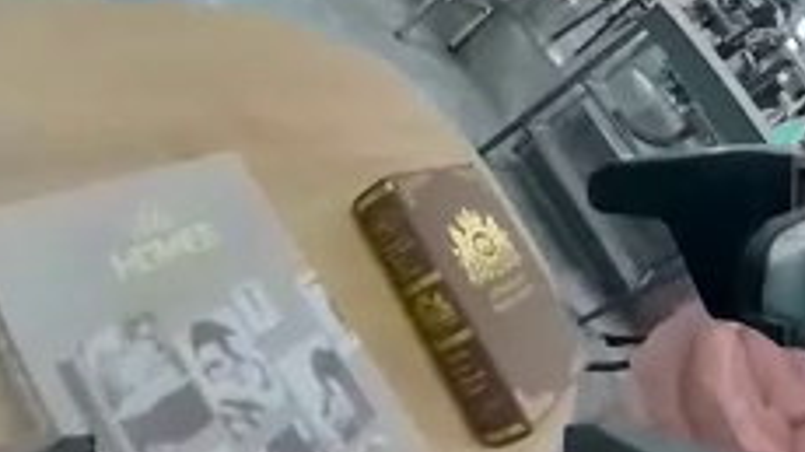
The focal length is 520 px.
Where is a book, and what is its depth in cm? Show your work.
Pixel: (470, 282)
Opposite edges: (411, 174), (543, 413)
Apparent size = sqrt((543 - 411)^2 + (413 - 174)^2) = 273 px
Actual size: about 21.2 cm
Depth = focal length * actual size / apparent size = 520 * 21.2 / 273 = 40.4 cm
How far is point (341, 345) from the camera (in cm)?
29.2
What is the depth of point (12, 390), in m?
0.21
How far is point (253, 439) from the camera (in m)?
0.23
